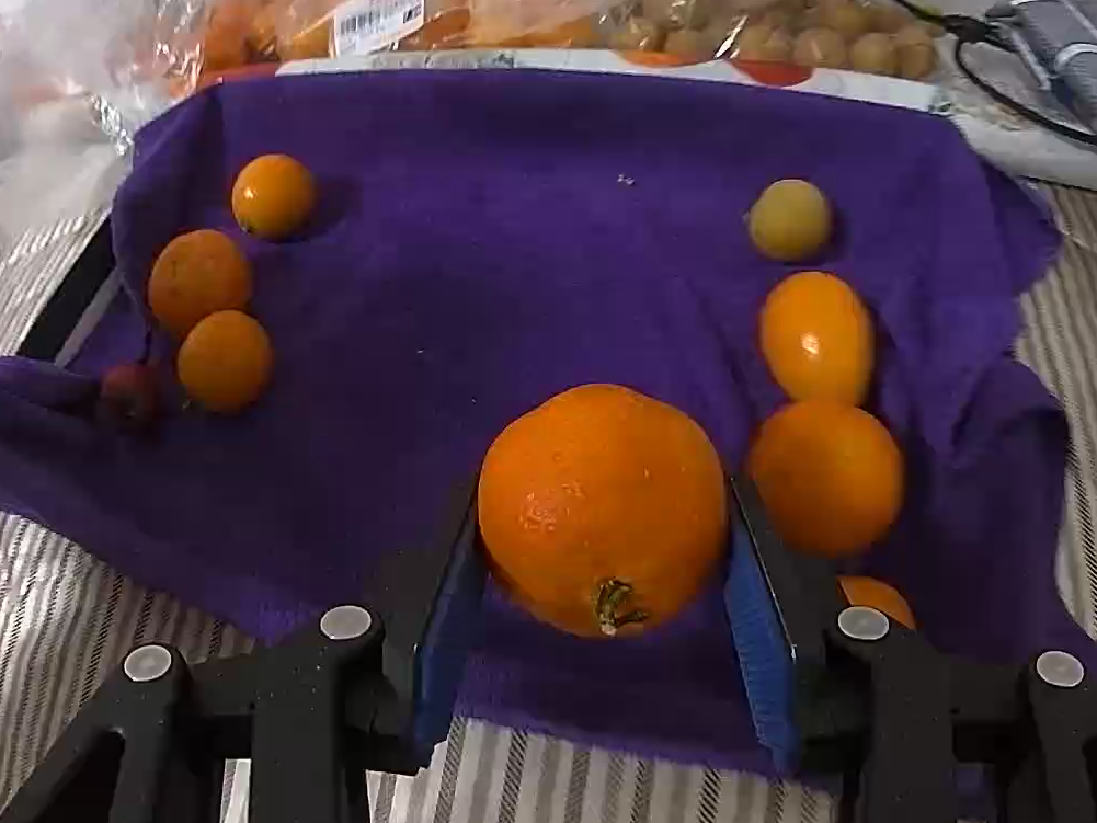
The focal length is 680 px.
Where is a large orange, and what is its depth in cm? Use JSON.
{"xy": [600, 499], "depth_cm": 9.9}
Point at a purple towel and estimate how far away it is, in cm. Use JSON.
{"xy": [514, 237], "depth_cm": 23.4}
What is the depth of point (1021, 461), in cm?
13.8
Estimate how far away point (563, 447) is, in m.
0.10
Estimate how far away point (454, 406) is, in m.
0.19
